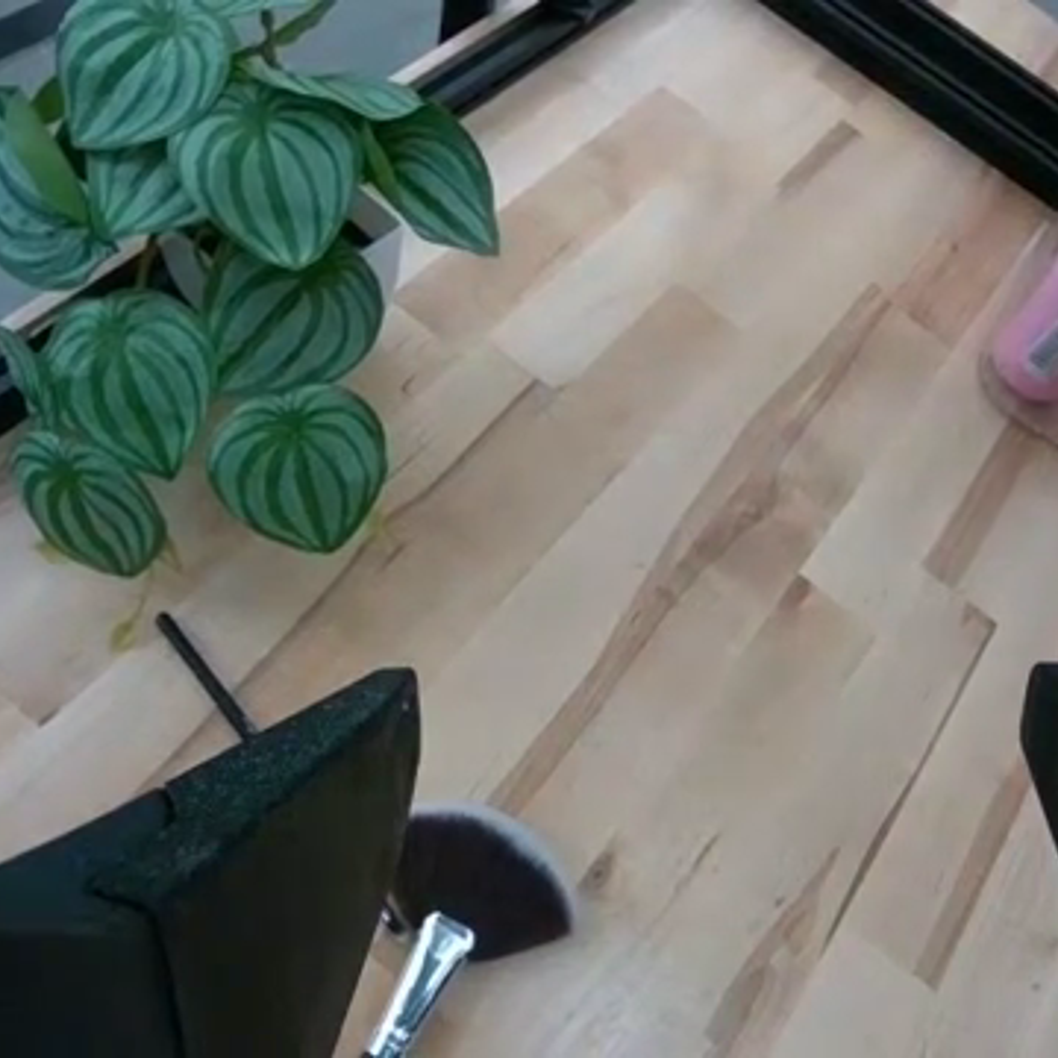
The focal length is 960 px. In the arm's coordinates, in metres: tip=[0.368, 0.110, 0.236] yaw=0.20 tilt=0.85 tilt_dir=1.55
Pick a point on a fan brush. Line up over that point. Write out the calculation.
Fan brush: at (459, 889)
Spot straight below the gripper: (494, 916)
Gap right in the picture ≈ -0.013 m
Gap up in the picture ≈ 0.009 m
Picture right, in the arm's axes = (cos(yaw), sin(yaw)) = (cos(0.20), sin(0.20)) = (0.980, 0.199)
Picture up, in the arm's axes = (-sin(yaw), cos(yaw)) = (-0.199, 0.980)
Move = gap right × picture right + gap up × picture up = -0.013 × (0.980, 0.199) + 0.009 × (-0.199, 0.980) = (-0.015, 0.006) m
Target = tip + move = (0.368, 0.110) + (-0.015, 0.006) = (0.353, 0.116) m
Length of the move = √((-0.015)² + 0.006²) = 0.016 m
Already lined up (within 0.02 m)? 0.016 < 0.02, so yes
